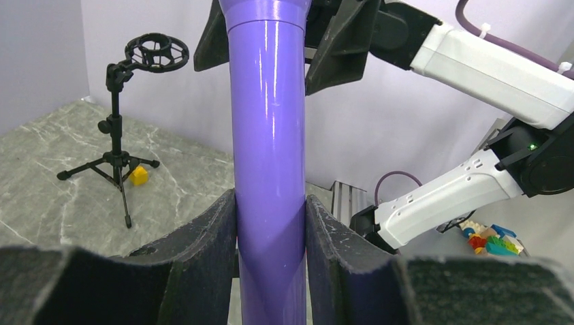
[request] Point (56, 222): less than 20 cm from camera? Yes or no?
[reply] no
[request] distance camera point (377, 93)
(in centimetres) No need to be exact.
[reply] 67 cm
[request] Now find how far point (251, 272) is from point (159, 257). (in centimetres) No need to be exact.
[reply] 7 cm
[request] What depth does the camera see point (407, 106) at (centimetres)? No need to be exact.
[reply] 67 cm
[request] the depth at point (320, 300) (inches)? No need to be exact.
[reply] 3 in
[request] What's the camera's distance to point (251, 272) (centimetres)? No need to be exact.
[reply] 13 cm
